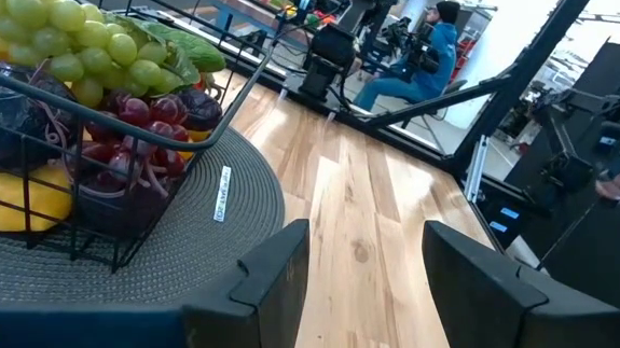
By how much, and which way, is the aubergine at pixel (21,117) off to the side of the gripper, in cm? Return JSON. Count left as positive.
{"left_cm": 18.2}

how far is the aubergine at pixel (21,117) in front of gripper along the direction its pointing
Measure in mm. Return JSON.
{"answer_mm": 88}

